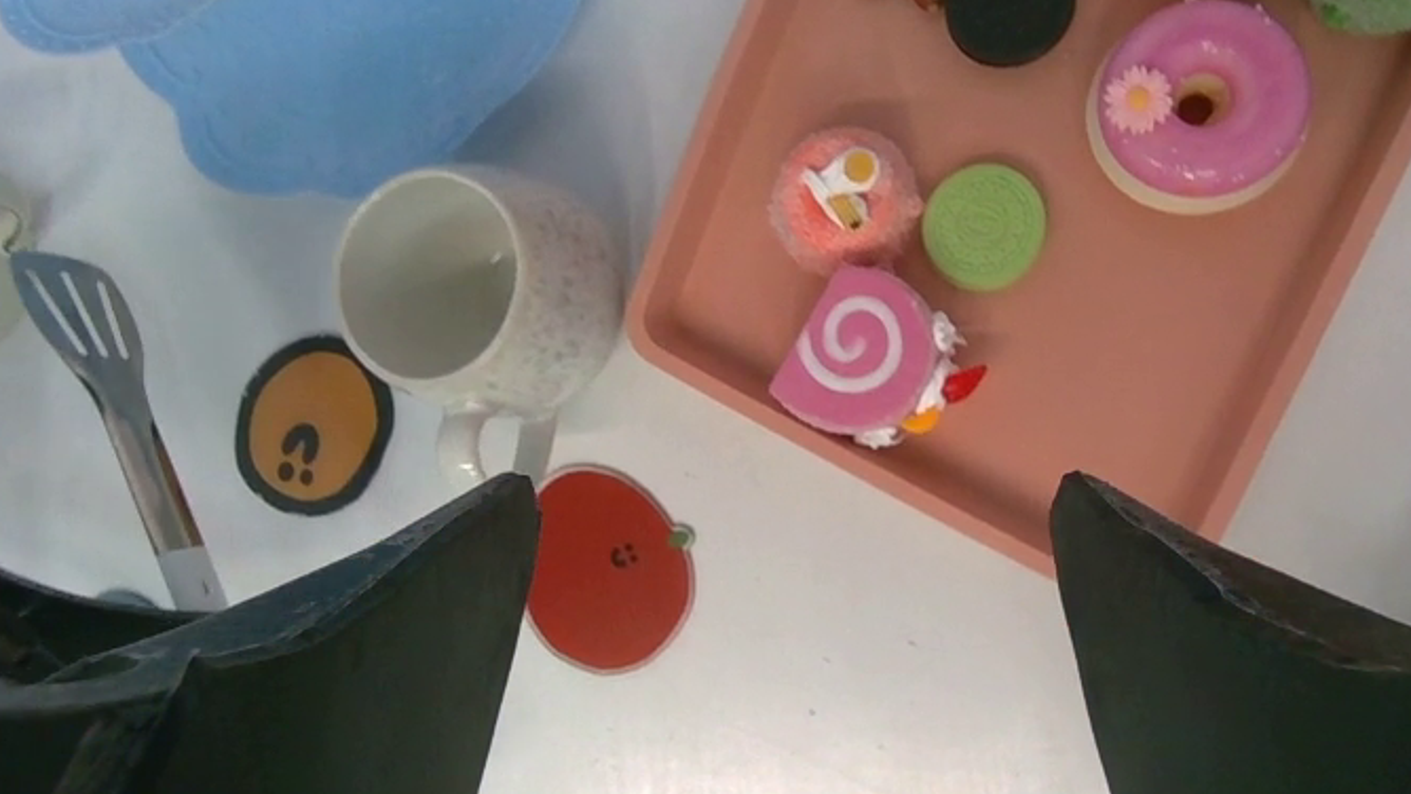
### If objects were handed over in order from the top of the image to the bottom, which of the roll or the doughnut would be handed over last?
1) the roll
2) the doughnut
1

### If a tool must reach the doughnut from the side facing the cream mug, is that right or left, from the camera's view?
1) right
2) left
2

### From the camera's view, is it untrue that the roll is not to the left of the doughnut?
1) no
2) yes
2

### If the photo were rotated 180 degrees, which side of the cream mug would the roll be on, left or right?
1) right
2) left
2

### In a NumPy image array indexed as img[row, col] with row 0 at the top, is the row index of the cream mug larger than that of the doughnut?
1) no
2) yes
2

### Panning which way, right or left, would bring the tray at (1084,408) through the centre of the view before it exits?
1) left
2) right
2

